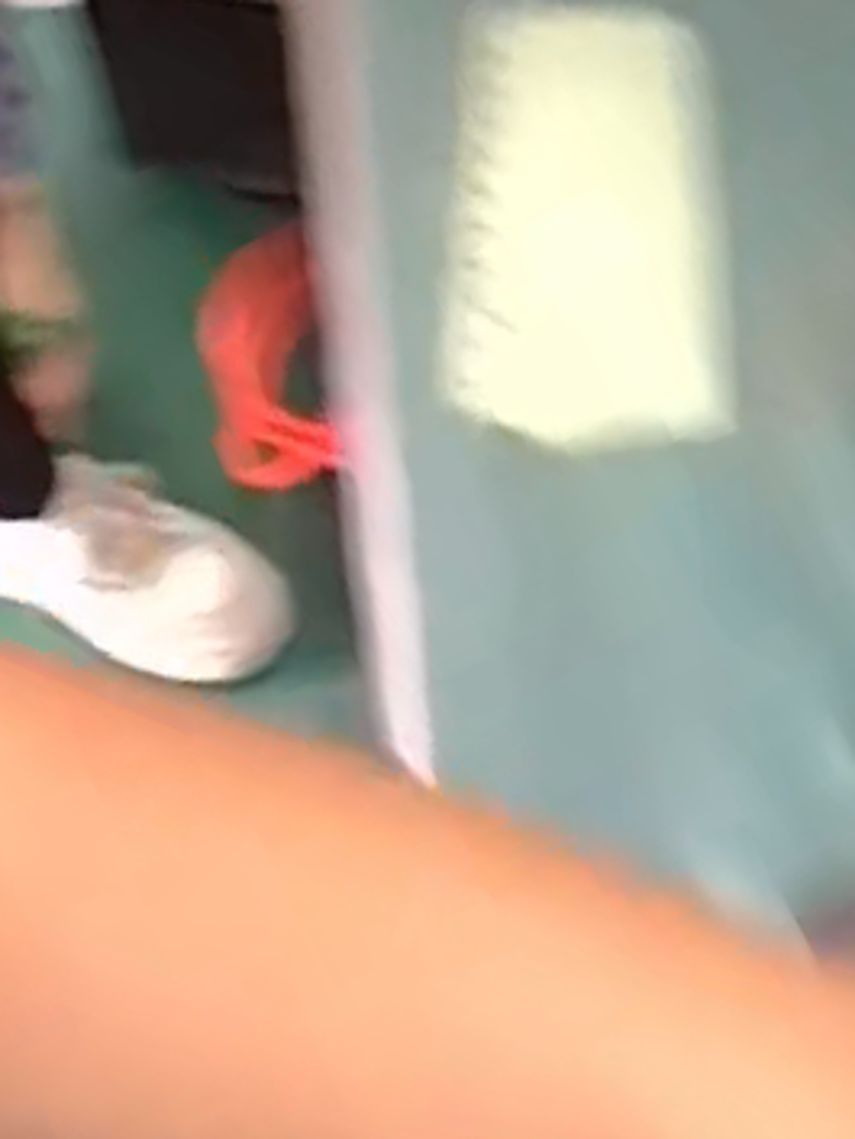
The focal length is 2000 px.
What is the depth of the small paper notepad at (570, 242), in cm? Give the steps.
Edge pixels: (587, 4), (587, 453)
Real size ≈ 11.9 cm
Size in the image = 453 - 4 = 449 px
Distance = focal length * real size / size in the image = 2000 * 11.9 / 449 = 53.0 cm
